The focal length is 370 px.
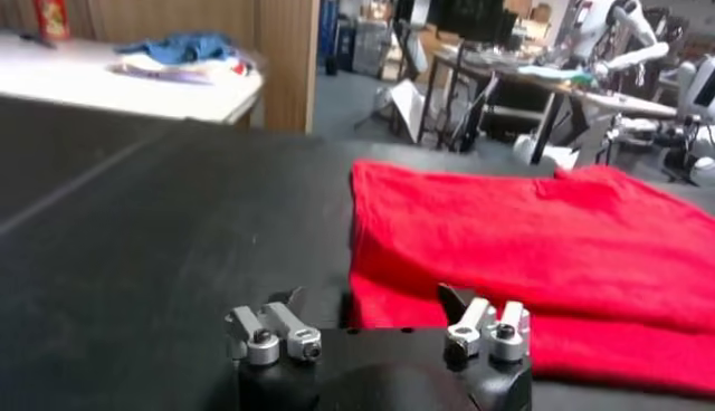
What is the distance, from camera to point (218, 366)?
0.199 m

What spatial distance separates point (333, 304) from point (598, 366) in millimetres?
175

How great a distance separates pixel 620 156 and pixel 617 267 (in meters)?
3.728

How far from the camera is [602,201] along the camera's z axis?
47.0cm

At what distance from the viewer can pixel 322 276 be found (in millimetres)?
280

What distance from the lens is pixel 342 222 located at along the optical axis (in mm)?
354

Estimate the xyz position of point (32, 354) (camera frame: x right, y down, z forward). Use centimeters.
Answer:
(-16.9, 7.6, 18.8)

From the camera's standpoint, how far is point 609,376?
229mm

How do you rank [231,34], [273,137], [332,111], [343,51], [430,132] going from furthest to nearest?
[343,51] > [332,111] > [430,132] > [231,34] > [273,137]

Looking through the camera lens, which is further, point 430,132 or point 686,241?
point 430,132

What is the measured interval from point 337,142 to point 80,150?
317 millimetres

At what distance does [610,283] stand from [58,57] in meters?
1.076

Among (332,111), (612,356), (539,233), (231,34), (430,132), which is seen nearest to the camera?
(612,356)

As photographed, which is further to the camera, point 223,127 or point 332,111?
point 332,111

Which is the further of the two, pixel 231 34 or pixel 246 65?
pixel 231 34

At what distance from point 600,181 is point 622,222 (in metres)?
0.091

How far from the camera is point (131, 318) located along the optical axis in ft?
0.715

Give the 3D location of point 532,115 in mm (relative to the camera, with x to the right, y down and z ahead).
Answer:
(1768, -927, 3711)

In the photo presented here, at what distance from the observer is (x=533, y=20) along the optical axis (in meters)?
6.081

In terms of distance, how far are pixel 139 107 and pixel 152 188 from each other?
305 mm

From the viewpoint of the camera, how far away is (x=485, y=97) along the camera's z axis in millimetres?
2031

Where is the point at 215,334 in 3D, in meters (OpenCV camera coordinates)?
(-0.085, 0.076, 0.217)

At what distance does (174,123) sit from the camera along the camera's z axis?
20.64 inches
